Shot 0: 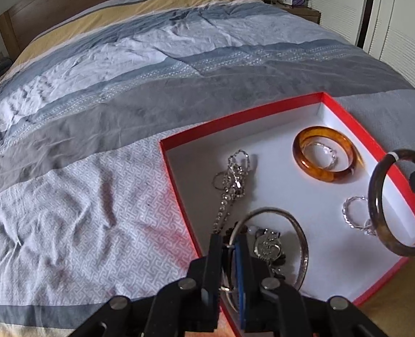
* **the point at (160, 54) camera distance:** 0.461 meters
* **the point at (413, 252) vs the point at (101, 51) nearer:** the point at (413, 252)
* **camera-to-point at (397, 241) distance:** 0.097 meters
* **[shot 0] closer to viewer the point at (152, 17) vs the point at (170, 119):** the point at (170, 119)
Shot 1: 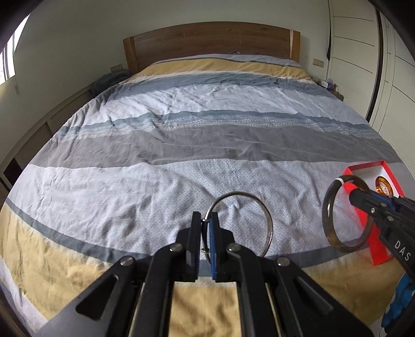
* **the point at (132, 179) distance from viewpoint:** 0.281 meters
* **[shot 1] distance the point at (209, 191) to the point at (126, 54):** 1.838 meters
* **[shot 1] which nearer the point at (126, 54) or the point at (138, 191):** the point at (138, 191)
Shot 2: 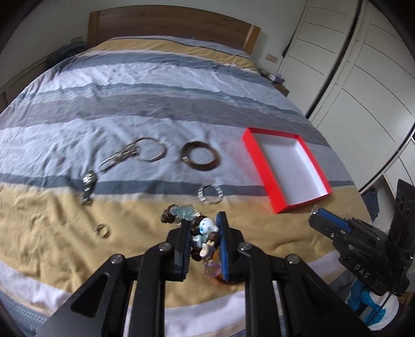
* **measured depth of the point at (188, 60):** 0.834 meters
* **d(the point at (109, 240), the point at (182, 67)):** 0.857 meters
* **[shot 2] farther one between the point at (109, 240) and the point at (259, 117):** the point at (259, 117)
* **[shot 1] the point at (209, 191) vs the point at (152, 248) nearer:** the point at (152, 248)
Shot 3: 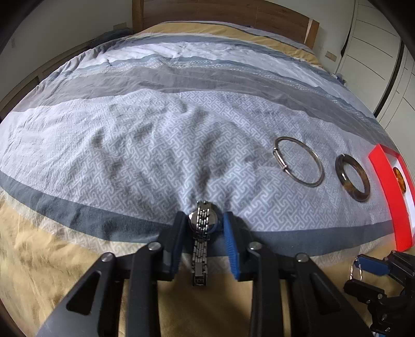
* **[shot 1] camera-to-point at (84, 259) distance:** 0.169 meters
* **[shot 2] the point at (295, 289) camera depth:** 0.042 meters
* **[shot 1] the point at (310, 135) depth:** 0.358 meters
